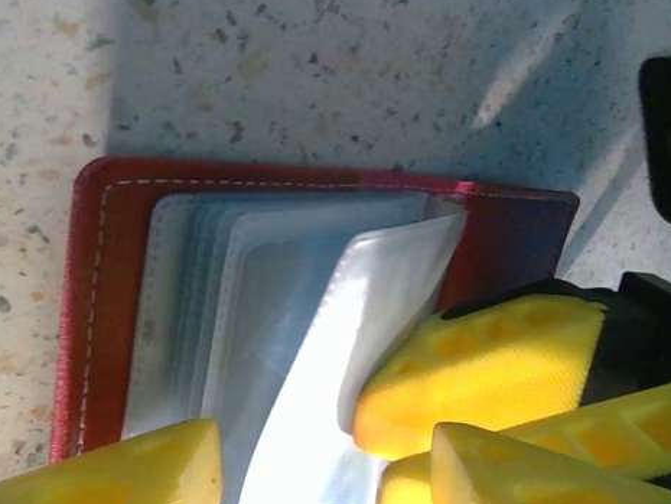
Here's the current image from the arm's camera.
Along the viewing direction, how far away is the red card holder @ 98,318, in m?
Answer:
0.086m
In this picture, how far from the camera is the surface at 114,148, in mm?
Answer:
81mm
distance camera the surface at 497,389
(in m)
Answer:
0.134m
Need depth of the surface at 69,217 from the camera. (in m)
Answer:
0.080m
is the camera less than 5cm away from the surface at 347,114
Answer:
no
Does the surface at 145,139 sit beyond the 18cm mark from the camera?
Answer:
no
